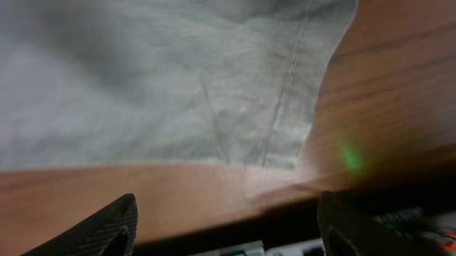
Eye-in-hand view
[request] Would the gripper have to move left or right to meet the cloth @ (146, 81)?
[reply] left
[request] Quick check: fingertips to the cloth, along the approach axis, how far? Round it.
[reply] 3 cm
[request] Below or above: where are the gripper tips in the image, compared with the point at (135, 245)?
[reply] above
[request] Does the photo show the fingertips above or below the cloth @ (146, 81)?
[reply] below
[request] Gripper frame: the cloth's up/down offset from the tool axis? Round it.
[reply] up by 5 cm
